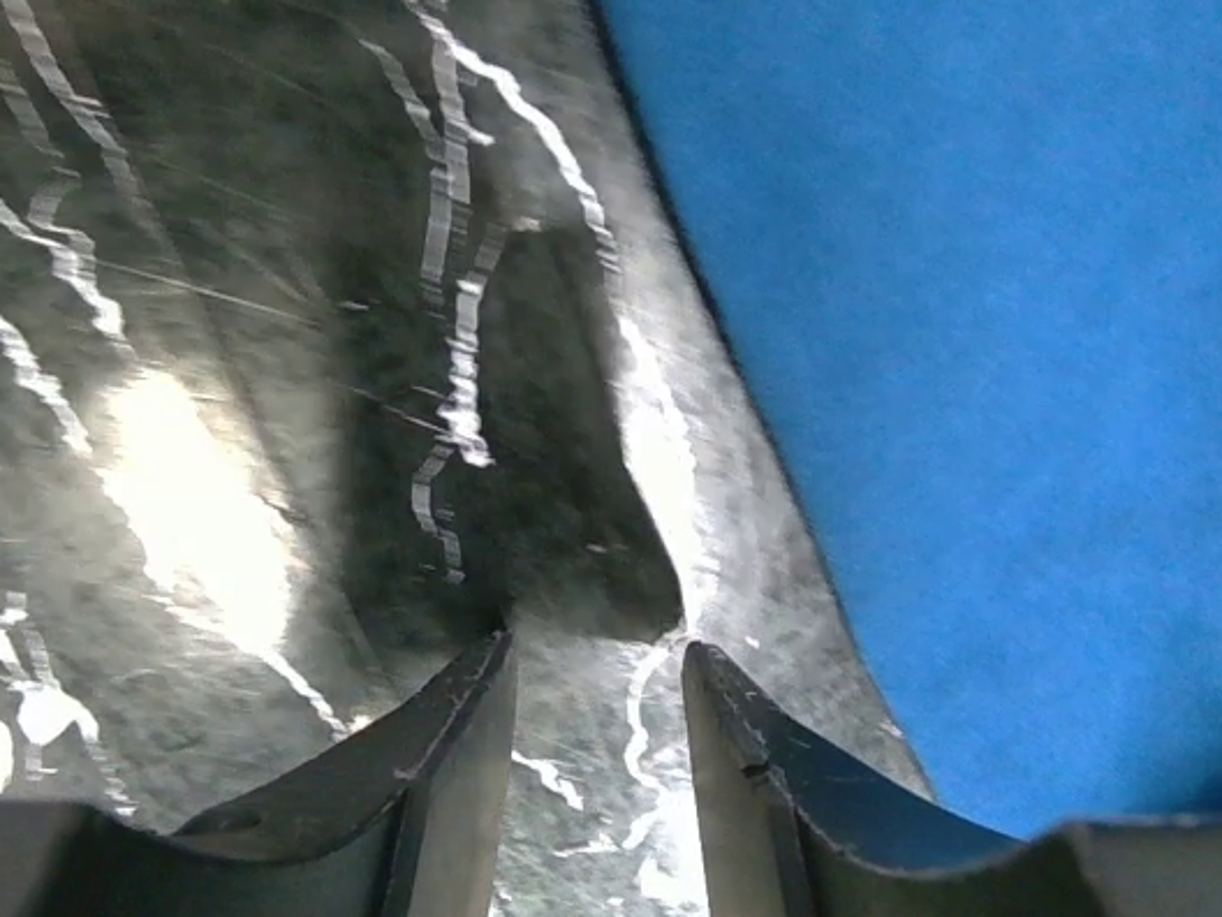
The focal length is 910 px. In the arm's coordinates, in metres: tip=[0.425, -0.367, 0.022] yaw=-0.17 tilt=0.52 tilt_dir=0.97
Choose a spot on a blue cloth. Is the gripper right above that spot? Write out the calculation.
Blue cloth: pixel (1012, 225)
Where the gripper would land: (588, 646)
Error right in the image ≈ 0.055 m
Error up in the image ≈ 0.069 m
Image right, in the arm's axes = (cos(yaw), sin(yaw)) = (cos(-0.17), sin(-0.17)) = (0.986, -0.169)
Image up, in the arm's axes = (-sin(yaw), cos(yaw)) = (0.169, 0.986)
Move = error right * image right + error up * image up = 0.055 * (0.986, -0.169) + 0.069 * (0.169, 0.986) = (0.066, 0.059) m
Target = tip + move = (0.425, -0.367) + (0.066, 0.059) = (0.491, -0.308) m
Distance to move = sqrt(0.066^2 + 0.059^2) = 0.089 m
Lined up (within 0.02 m)? 0.089 >= 0.02, so no
